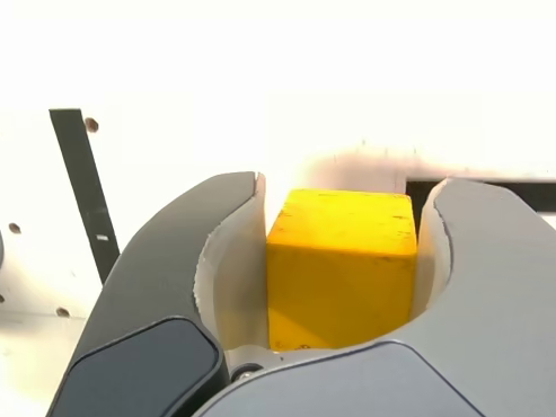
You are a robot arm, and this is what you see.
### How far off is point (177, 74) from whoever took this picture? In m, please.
0.219

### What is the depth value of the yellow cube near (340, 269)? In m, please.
0.113

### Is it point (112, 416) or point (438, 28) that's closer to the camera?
point (112, 416)

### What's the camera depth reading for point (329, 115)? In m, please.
0.217

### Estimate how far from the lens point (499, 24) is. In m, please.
0.188

